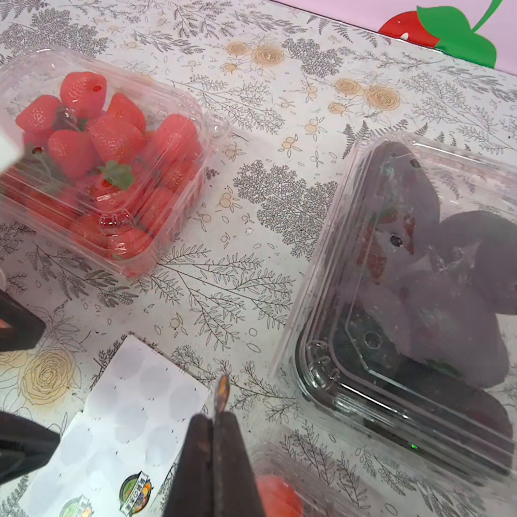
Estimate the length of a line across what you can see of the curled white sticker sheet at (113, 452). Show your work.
True span ≈ 7.3 cm
Edges: (71, 424), (160, 485)
Span in the image = √((160 - 71)² + (485 - 424)²) = 108 px
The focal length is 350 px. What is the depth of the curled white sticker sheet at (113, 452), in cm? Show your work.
Depth = focal length · true span / span in the image = 350 · 7.3 / 108 = 23.7 cm
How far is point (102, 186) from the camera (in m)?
0.27
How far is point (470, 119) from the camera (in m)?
0.39
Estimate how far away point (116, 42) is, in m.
0.47
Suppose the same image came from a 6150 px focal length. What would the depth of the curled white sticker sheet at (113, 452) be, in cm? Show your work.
Depth = focal length · true span / span in the image = 6150 · 7.3 / 108 = 415.7 cm
